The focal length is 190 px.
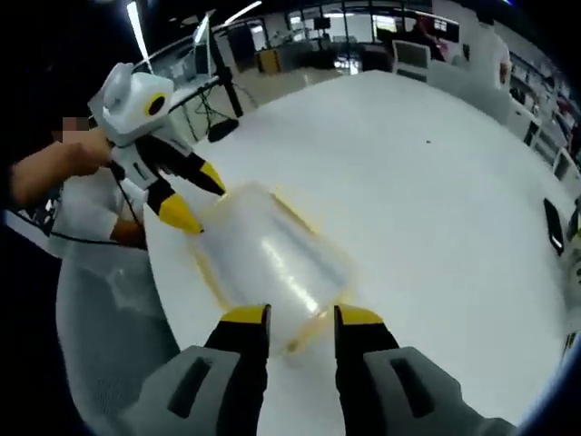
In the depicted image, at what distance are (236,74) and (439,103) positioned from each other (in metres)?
6.10

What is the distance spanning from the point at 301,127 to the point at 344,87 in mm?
342

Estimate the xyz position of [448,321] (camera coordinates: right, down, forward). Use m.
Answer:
(0.177, 0.119, 0.152)

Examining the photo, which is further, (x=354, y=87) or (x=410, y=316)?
(x=354, y=87)

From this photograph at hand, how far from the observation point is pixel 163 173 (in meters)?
0.44

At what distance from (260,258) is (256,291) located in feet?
0.14

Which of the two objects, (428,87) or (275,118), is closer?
(275,118)

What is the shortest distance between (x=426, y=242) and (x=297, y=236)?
0.17 meters

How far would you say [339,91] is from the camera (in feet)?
1.78

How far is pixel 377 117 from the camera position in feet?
1.32

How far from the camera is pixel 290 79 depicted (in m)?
3.07

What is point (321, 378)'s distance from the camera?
5.97 inches

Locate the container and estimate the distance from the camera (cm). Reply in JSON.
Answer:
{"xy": [268, 259], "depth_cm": 24.2}

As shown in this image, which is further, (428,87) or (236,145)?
(428,87)

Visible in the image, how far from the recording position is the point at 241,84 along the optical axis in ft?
11.41

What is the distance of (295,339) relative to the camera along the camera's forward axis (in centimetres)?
18.2

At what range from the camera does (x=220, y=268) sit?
0.25m

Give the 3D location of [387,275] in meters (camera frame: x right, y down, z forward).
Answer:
(0.105, 0.064, 0.203)
